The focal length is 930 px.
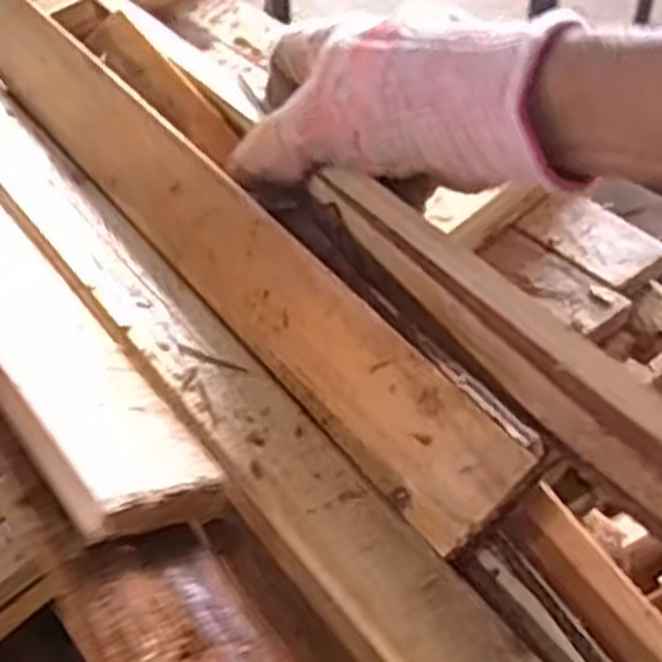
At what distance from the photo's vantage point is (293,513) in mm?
278

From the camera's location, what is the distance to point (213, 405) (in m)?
0.312

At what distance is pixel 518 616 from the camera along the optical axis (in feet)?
0.896

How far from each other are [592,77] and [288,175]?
0.127m

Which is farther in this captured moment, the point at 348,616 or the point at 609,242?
the point at 609,242

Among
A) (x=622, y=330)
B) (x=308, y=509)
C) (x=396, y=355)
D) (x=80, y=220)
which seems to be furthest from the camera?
(x=622, y=330)

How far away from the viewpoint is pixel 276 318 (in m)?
0.344

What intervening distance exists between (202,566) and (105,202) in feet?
0.679

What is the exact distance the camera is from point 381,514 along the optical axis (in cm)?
28.9

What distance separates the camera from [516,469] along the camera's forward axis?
277 mm

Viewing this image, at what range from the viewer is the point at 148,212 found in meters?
0.399

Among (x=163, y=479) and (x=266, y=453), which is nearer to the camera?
(x=163, y=479)

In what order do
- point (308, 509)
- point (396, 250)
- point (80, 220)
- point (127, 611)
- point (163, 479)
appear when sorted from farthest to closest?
point (80, 220) > point (396, 250) > point (308, 509) > point (163, 479) > point (127, 611)

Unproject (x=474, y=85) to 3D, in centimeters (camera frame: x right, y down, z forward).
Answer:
(4.8, -8.1, 32.5)

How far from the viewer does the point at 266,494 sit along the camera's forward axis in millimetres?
283

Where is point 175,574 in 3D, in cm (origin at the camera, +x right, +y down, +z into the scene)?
(-4.3, 6.7, 24.6)

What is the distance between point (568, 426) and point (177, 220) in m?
0.189

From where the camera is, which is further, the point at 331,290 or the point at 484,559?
the point at 331,290

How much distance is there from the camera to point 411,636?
247 millimetres

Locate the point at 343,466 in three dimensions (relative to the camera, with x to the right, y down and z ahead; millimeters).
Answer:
(4, 45, 303)

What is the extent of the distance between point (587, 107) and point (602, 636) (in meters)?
0.170

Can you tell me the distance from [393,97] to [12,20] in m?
0.264

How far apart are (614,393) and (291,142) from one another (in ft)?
0.572
